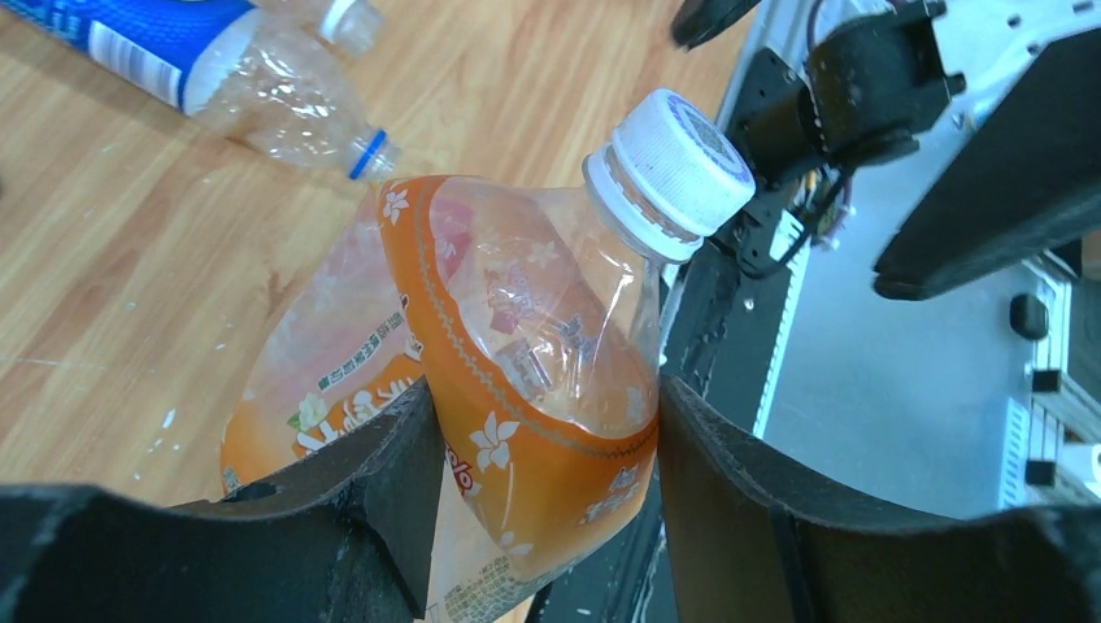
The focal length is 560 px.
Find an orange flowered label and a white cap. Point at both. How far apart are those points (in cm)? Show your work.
Orange flowered label: pixel (552, 480), depth: about 11.5 cm
White cap: pixel (682, 162), depth: about 10.1 cm
Gap in the image plane: about 6.6 cm
Depth gap = 11.5 - 10.1 = 1.4 cm
Total distance = sqrt(gap in the image plane^2 + depth gap^2) = sqrt(6.6^2 + 1.4^2) = 6.7 cm
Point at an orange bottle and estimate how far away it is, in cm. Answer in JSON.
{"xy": [525, 266], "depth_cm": 12.1}
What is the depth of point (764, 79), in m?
0.476
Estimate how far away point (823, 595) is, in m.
0.059
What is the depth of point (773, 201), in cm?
45.7
